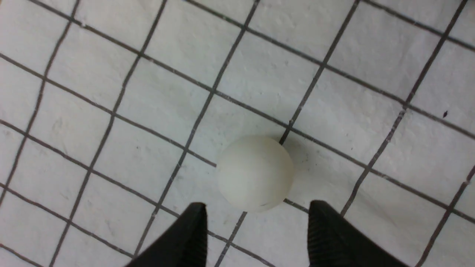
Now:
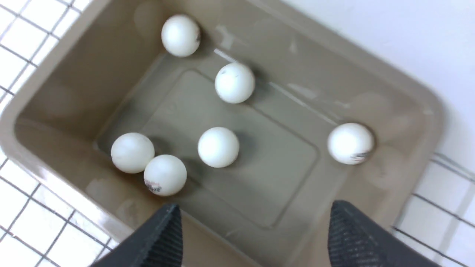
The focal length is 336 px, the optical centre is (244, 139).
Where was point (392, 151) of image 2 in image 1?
out of view
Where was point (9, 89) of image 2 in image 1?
out of view
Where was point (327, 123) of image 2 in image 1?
out of view
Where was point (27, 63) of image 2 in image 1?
out of view
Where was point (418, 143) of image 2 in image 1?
out of view
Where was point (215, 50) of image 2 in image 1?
out of view
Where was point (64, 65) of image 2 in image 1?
out of view
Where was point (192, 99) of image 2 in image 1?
out of view
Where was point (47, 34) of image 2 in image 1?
out of view
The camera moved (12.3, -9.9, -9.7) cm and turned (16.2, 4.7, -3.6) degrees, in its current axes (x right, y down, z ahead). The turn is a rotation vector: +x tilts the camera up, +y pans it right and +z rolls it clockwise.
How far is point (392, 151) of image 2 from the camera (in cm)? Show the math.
Match in image 1: out of view, so can't triangulate
Depth by eye ≈ 27.3 cm
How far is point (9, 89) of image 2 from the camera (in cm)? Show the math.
Match in image 1: out of view, so can't triangulate
Depth by eye ≈ 33.4 cm
